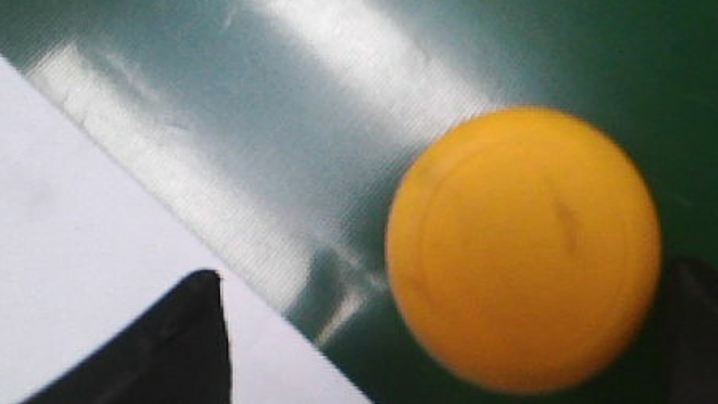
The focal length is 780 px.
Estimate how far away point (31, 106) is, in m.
0.270
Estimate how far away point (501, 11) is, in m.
0.185
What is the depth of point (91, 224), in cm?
26.4
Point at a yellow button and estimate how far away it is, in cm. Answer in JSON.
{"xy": [525, 240], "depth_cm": 11.3}
